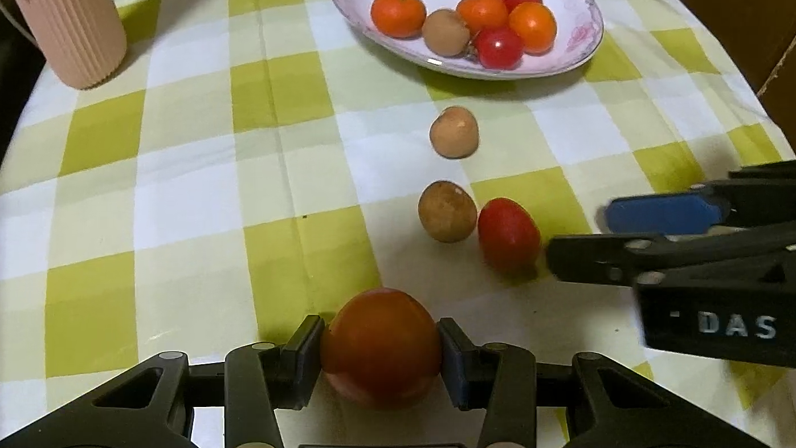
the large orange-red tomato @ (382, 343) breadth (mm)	37
